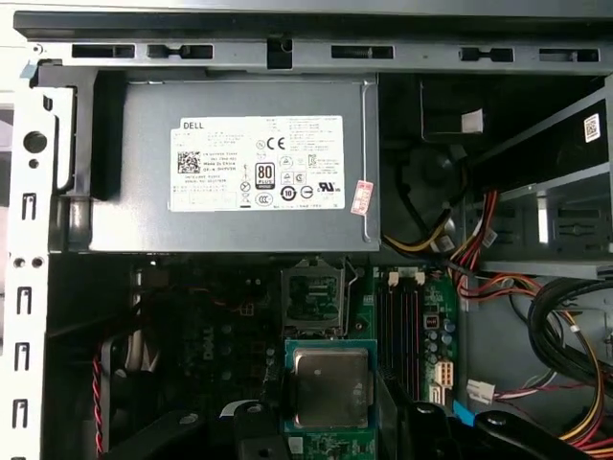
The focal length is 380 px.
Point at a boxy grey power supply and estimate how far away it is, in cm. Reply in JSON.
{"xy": [230, 163], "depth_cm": 16.9}
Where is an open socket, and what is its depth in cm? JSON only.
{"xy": [312, 296], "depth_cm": 30.7}
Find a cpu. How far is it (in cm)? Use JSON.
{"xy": [330, 382], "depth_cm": 15.2}
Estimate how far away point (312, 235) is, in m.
0.168
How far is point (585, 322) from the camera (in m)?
0.332
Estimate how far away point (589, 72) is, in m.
0.167
